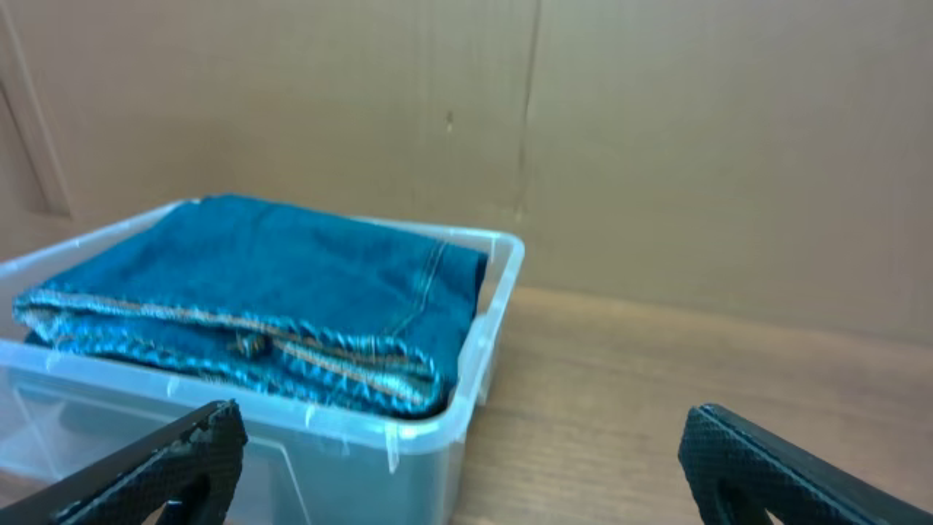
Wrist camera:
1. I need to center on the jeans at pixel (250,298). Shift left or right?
left
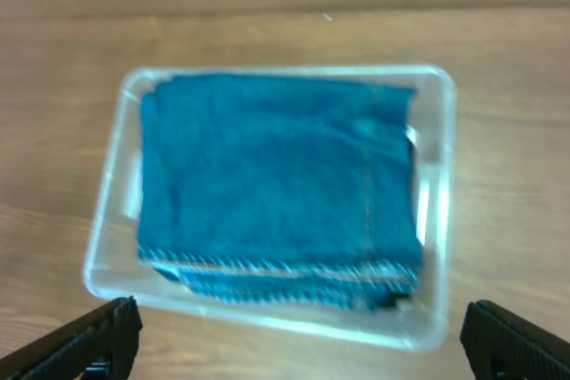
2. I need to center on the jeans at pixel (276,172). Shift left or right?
left
